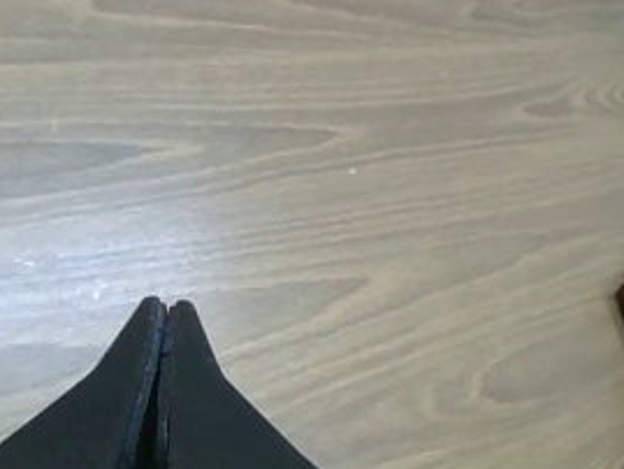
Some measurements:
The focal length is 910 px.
pixel 509,414 depth: 49cm.
pixel 66,226 camera depth: 35cm.
pixel 432,270 z distance from camera: 47cm.
farther of pixel 618,103 and pixel 472,379: Pixel 618,103.
estimated 3D distance, pixel 432,270 to pixel 474,363: 5cm.
camera range to pixel 502,128: 52cm.
